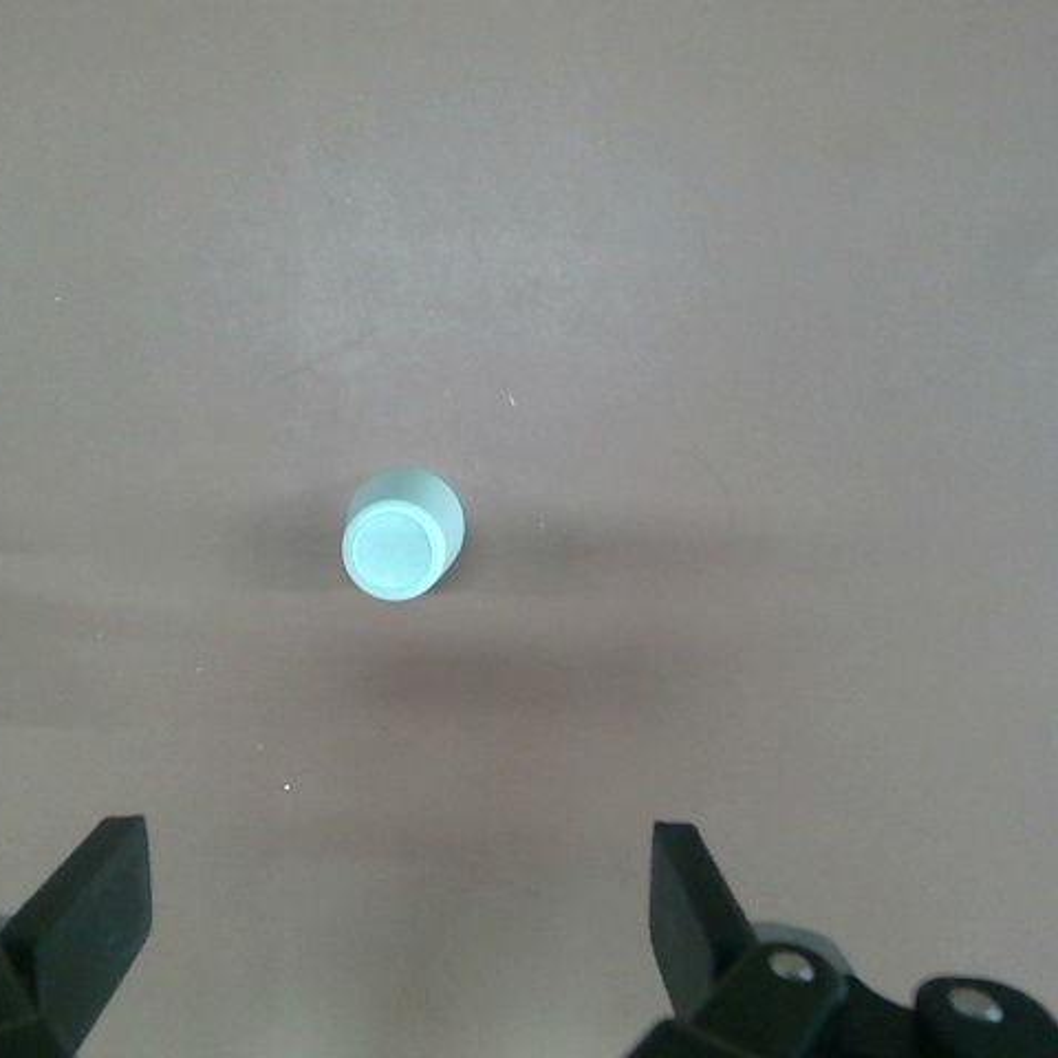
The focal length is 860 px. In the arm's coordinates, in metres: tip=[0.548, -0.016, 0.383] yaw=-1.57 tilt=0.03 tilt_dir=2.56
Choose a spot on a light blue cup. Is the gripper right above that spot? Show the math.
Light blue cup: pixel (404, 534)
Going straight down, the gripper lands at: (453, 550)
Offset right in the picture ≈ -0.024 m
Offset up in the picture ≈ 0.016 m
Picture right, in the arm's axes = (cos(yaw), sin(yaw)) = (cos(-1.57), sin(-1.57)) = (0.001, -1.000)
Picture up, in the arm's axes = (-sin(yaw), cos(yaw)) = (1.000, 0.001)
Move = offset right × picture right + offset up × picture up = -0.024 × (0.001, -1.000) + 0.016 × (1.000, 0.001) = (0.016, 0.024) m
Goal = tip + move = (0.548, -0.016) + (0.016, 0.024) = (0.564, 0.008) m
Distance to move = √(0.016² + 0.024²) = 0.029 m
Lined up (within 0.02 m)? 0.029 ≥ 0.02, so no
